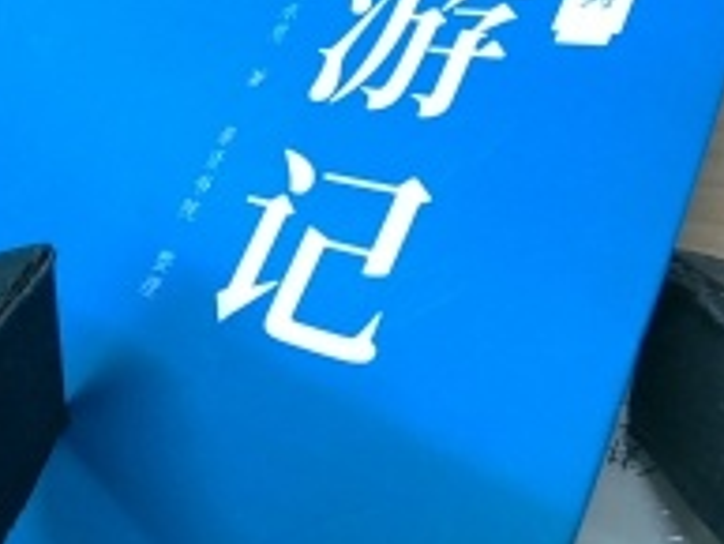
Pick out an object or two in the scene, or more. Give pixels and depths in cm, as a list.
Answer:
- book (238, 20): 10.6 cm

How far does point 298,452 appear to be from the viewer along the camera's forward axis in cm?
7.6

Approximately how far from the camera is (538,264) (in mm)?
74

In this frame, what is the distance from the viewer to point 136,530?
0.259ft

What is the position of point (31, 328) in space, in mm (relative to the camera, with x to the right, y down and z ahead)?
(-33, 6, 78)

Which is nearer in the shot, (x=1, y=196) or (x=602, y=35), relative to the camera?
(x=602, y=35)

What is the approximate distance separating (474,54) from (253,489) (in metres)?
0.051

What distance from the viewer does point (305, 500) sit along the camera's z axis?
73mm

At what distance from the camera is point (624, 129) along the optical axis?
0.078 metres

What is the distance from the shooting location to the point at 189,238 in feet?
0.302

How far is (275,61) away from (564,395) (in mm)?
55

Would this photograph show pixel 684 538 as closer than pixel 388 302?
No

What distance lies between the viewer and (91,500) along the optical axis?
0.270ft

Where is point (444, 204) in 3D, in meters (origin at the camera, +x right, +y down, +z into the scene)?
(0.008, -0.007, 0.081)

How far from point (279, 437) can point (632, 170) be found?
0.041 metres

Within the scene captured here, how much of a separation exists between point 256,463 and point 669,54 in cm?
5.5

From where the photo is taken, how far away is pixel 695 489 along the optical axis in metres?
0.081
